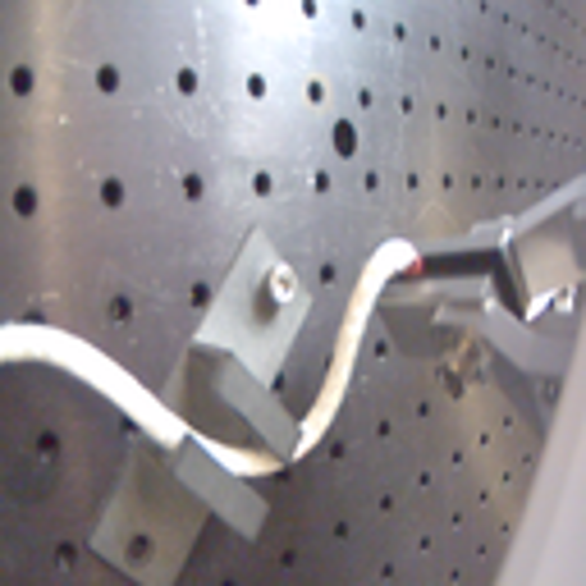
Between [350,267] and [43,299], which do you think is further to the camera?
[350,267]

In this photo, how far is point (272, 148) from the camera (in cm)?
15.4

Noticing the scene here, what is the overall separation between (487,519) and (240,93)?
205mm

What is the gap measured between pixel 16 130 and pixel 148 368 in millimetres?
61

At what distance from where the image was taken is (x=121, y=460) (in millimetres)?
126

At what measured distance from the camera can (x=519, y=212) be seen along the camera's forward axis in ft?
0.82

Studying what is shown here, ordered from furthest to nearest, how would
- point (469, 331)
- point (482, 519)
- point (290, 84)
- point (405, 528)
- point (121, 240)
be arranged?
1. point (482, 519)
2. point (405, 528)
3. point (290, 84)
4. point (121, 240)
5. point (469, 331)

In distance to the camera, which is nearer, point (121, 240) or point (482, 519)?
point (121, 240)

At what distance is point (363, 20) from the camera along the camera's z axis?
7.02 inches

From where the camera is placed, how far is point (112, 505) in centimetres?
12.1

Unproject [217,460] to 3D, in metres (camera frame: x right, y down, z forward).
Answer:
(-0.019, 0.030, 0.114)

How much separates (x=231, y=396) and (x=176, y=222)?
4.4cm

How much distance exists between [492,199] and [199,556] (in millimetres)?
187

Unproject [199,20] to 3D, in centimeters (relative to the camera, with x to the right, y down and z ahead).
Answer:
(-3.0, -6.4, 13.7)

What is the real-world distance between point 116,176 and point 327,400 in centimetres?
7.7

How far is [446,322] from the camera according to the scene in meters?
0.11

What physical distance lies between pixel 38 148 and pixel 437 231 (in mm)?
158

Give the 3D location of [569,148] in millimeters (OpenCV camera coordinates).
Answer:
(192, -78, 297)

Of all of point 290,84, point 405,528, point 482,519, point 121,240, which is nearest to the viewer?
point 121,240

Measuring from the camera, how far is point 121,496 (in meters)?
0.12

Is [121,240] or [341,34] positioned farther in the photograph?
[341,34]

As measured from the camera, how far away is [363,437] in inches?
7.07

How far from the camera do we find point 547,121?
27.4cm
